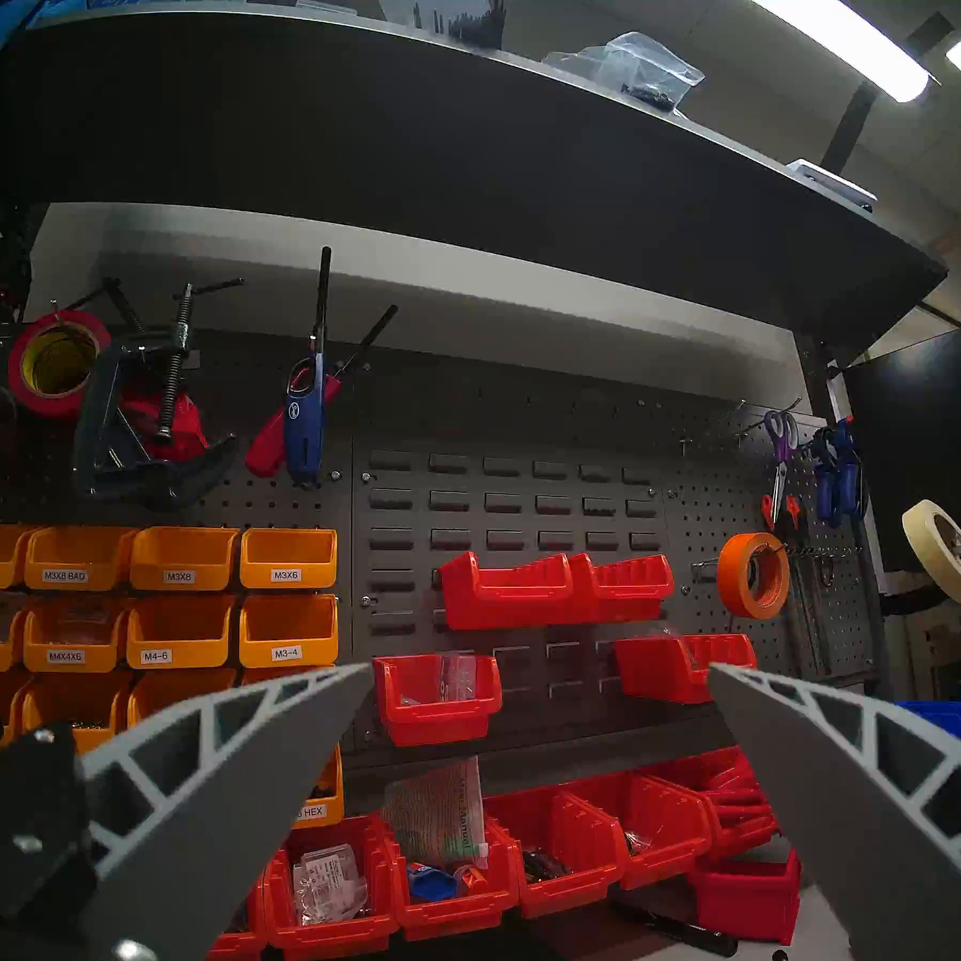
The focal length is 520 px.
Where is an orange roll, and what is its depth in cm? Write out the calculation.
Pixel: (747, 577)
Edges: (753, 533), (753, 619)
Apparent span = 619 - 533 = 86 px
Actual span ≈ 11.5 cm
Depth = focal length · actual span / apparent span = 520 · 11.5 / 86 = 69.5 cm
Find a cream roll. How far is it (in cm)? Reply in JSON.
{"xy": [924, 552], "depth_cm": 47.9}
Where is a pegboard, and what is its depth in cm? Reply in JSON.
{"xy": [691, 533], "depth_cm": 80.9}
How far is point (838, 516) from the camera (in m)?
0.87
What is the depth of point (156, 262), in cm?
68.5
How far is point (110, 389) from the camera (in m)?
0.42
